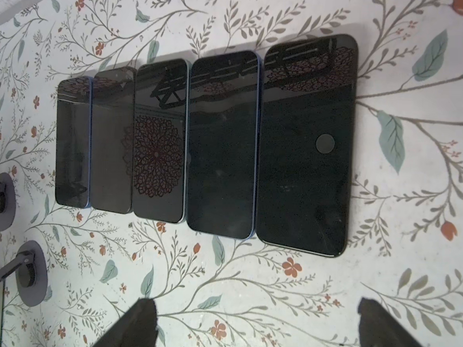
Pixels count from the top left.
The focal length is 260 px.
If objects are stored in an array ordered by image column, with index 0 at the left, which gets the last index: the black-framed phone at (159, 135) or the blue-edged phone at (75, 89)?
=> the black-framed phone
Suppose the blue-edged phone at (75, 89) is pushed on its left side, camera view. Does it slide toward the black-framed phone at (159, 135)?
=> yes
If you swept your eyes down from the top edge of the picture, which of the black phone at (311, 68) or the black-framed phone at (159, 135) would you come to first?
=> the black phone
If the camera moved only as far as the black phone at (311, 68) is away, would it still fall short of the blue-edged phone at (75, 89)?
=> yes
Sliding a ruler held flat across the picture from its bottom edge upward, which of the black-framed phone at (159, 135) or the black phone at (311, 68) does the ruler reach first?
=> the black-framed phone
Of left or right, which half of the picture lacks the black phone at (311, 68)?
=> left
